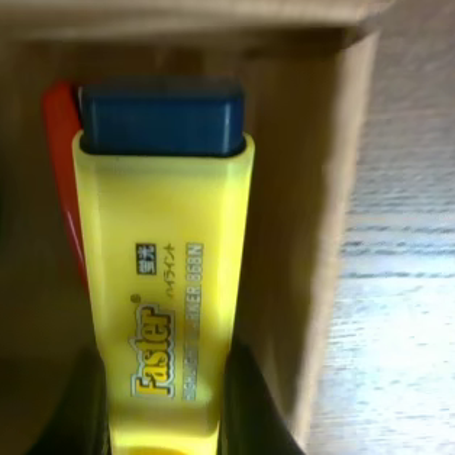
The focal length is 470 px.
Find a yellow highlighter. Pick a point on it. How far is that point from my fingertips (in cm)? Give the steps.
Where the fingertips would meet: at (165, 365), depth ≈ 9.5 cm
Yellow highlighter: at (163, 145), depth ≈ 6.8 cm
Ahead = object depth - fingertip depth = 6.8 - 9.5 = -2.7 cm
Right of the fingertips ≈ 0.0 cm
Down from the fingertips ≈ -4.2 cm
Straight-line distance = sqrt(ahead^2 + right^2 + down^2) = sqrt((-2.7)^2 + 0.0^2 + (-4.2)^2) = 5.0 cm
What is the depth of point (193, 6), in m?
0.073
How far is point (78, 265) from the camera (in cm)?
18.2
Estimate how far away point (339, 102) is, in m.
0.075
